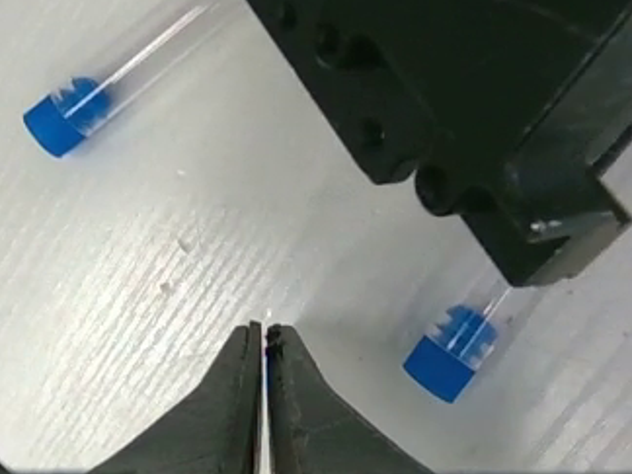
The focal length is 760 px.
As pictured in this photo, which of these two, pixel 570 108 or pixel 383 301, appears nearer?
pixel 570 108

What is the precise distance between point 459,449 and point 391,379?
20 mm

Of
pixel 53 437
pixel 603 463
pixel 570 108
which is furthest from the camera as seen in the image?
pixel 53 437

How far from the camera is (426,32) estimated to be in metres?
0.07

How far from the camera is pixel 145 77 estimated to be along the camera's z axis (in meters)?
0.17

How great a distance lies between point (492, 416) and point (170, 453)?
0.09 meters

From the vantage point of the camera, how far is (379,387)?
16.1 centimetres

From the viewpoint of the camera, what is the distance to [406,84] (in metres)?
0.07

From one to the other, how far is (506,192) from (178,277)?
0.12 metres

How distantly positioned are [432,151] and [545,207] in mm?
12

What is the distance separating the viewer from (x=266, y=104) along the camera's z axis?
0.17m

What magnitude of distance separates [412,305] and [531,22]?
0.11m

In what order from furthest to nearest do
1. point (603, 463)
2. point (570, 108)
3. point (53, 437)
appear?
point (53, 437) → point (603, 463) → point (570, 108)

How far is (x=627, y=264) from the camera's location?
15.3cm

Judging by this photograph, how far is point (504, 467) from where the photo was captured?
0.511ft

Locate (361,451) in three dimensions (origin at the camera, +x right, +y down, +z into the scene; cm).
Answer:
(0.5, 2.4, 8.4)

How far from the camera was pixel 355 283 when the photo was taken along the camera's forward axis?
16.2 cm

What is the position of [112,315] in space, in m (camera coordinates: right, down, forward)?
(-0.047, 0.018, 0.171)

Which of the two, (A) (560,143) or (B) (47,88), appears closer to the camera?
(A) (560,143)

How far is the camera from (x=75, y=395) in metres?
0.17

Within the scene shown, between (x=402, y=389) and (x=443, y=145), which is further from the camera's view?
(x=402, y=389)

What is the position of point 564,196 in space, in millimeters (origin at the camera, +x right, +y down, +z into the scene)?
(20, -3, 64)

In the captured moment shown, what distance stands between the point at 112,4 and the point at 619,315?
12.9cm
